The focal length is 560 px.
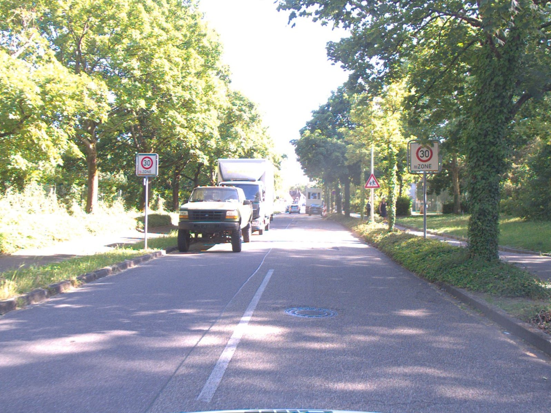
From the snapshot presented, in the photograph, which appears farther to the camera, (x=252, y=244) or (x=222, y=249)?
(x=252, y=244)

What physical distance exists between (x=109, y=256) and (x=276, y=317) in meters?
8.52

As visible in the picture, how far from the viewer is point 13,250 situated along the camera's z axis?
15.4m

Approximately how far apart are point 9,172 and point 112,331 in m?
14.8

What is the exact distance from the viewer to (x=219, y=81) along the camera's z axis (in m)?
26.3

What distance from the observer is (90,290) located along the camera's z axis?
992 cm

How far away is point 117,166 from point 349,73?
87.3ft

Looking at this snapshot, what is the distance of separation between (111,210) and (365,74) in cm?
1707

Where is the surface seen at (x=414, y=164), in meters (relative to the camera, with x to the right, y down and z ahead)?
(4.18, -1.20, 16.87)

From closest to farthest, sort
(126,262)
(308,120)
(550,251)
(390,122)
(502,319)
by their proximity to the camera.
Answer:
(502,319) < (126,262) < (550,251) < (390,122) < (308,120)

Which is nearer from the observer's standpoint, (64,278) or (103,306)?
(103,306)

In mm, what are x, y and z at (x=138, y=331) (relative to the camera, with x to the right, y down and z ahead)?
(-1674, 1456, 6773)

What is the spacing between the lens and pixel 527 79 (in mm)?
12330

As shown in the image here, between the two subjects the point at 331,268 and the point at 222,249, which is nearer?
the point at 331,268

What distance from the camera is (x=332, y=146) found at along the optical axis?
44.5 metres

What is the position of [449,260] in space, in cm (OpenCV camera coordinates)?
(371, 110, 1201)

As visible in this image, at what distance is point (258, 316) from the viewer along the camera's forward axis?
7.55 m

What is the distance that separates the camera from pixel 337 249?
19.4 m

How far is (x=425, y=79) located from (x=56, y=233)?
1235cm

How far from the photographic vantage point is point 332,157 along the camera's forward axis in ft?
143

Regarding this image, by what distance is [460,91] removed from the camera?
44.0 feet

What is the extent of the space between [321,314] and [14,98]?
10.2m

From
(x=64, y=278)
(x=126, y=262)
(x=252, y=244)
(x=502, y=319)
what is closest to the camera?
(x=502, y=319)
